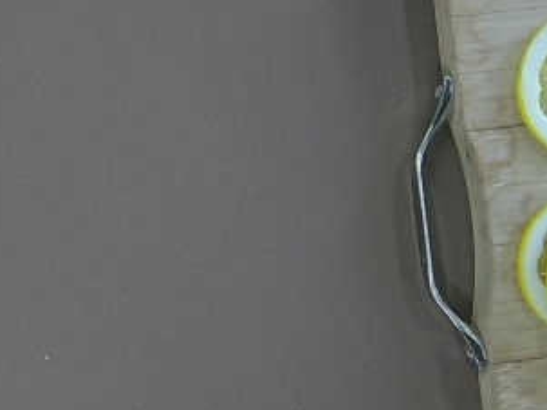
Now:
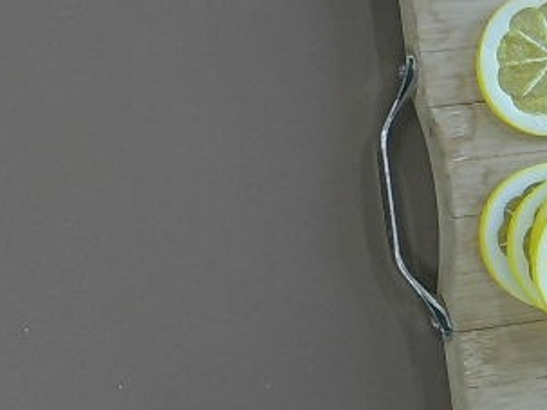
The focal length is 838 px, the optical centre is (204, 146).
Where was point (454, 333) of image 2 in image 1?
[489, 364]
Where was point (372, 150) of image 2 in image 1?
[406, 174]
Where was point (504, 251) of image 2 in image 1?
[544, 281]
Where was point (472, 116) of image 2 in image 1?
[511, 140]
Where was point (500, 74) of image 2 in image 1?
[542, 97]
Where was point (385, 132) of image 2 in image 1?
[420, 156]
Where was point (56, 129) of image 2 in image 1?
[80, 150]
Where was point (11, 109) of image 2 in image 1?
[34, 130]
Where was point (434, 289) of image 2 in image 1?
[469, 319]
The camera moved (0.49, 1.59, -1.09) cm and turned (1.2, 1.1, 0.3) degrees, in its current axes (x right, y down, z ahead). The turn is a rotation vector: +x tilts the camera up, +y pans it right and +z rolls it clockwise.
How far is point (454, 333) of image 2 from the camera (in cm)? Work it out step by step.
Match in image 1: (489, 364)
Lens distortion: small
Corrected for the turn = (489, 364) rotated by (-1.2, -1.1, -0.3) degrees = (474, 380)
Parallax in y = 380 − 333 = 47 px
Pixels from centre = 380 − 146 = 234 px
Depth = (focal length × move down − pixels from centre × move ahead) / parallax = (838 × 1.59 − 234 × (-1.09)) / 47 = (1332.42 − (-255.06)) / 47 = 1587.48 / 47 = 33.8 cm
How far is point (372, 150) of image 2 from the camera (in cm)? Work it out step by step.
Match in image 1: (406, 174)
Lens distortion: small
Corrected for the turn = (406, 174) rotated by (-1.2, -1.1, -0.3) degrees = (389, 190)
Parallax in y = 190 − 150 = 40 px
Pixels from centre = 190 − 146 = 44 px
Depth = (focal length × move down − pixels from centre × move ahead) / parallax = (838 × 1.59 − 44 × (-1.09)) / 40 = (1332.42 − (-47.96)) / 40 = 1380.38 / 40 = 34.5 cm
